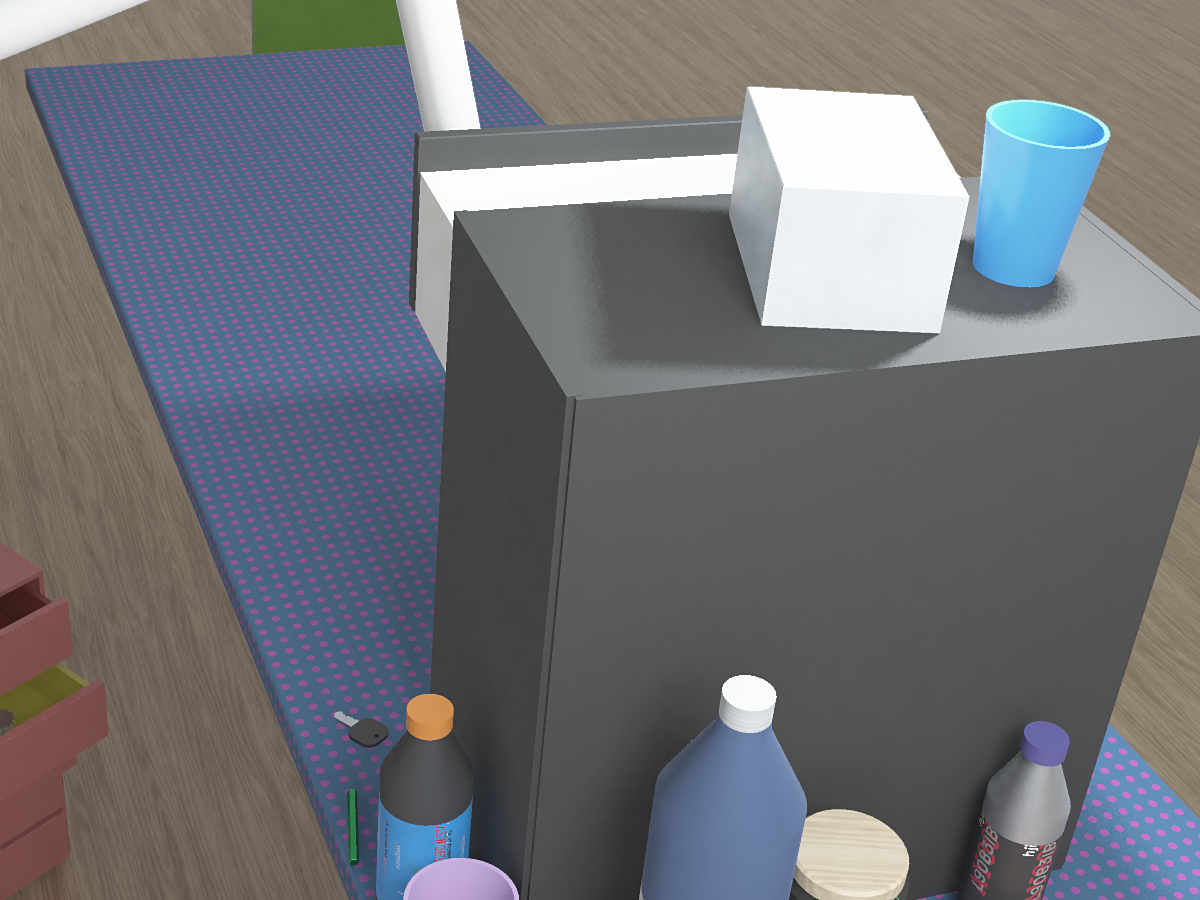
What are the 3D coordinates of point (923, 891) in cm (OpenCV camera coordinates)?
(23.3, 31.8, 129.9)

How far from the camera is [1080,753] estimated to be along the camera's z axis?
127.1 centimetres

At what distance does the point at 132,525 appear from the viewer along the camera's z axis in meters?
3.118

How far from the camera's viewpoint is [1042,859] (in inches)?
47.88

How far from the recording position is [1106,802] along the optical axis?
1406 mm

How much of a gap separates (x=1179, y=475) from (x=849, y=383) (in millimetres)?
269

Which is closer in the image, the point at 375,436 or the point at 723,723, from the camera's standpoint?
the point at 723,723

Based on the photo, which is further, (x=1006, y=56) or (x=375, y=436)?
(x=1006, y=56)

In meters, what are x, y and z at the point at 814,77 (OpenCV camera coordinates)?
(0.621, -1.079, 5.228)

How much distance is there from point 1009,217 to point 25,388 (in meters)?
2.718

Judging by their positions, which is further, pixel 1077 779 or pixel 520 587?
pixel 1077 779

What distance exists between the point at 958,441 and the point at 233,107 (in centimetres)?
156.2

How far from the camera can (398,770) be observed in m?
1.166

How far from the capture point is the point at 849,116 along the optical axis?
1.093 meters

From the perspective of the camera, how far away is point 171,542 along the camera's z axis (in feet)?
10.127

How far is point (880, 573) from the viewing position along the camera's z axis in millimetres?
1107

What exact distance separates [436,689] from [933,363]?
488 mm
